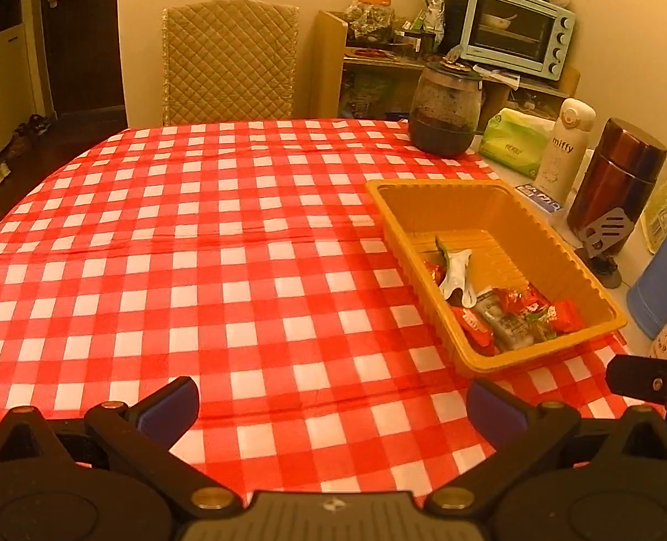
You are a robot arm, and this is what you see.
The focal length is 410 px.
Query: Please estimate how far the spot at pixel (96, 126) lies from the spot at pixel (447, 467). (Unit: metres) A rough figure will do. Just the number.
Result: 3.05
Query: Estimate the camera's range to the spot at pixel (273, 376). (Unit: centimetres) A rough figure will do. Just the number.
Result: 34
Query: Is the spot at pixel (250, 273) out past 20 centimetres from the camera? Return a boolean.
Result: true
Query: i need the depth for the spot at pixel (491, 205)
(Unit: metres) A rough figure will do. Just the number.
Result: 0.53
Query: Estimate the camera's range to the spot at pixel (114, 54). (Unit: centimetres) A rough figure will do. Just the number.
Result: 240
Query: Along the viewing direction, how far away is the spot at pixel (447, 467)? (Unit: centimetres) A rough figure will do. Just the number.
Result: 29
